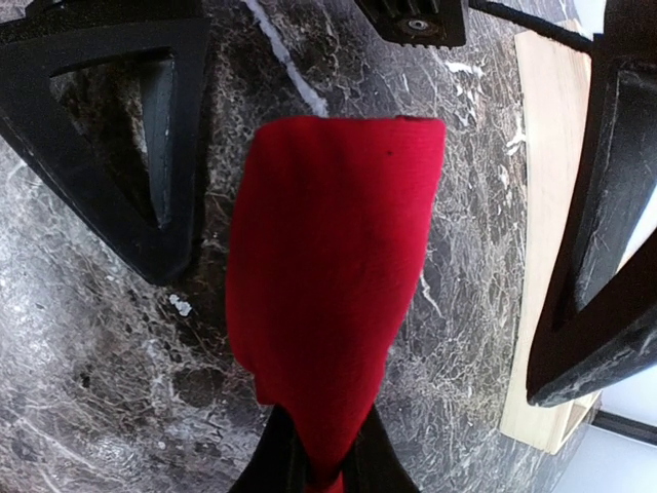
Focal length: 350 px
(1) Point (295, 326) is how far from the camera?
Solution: 7.0 centimeters.
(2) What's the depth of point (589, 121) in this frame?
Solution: 4.8 centimeters.
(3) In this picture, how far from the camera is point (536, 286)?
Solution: 21.1 centimeters.
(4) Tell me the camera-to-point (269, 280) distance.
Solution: 7.5 centimeters.
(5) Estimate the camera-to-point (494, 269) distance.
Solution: 19.6 centimeters.
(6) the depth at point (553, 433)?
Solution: 18.8 centimeters.
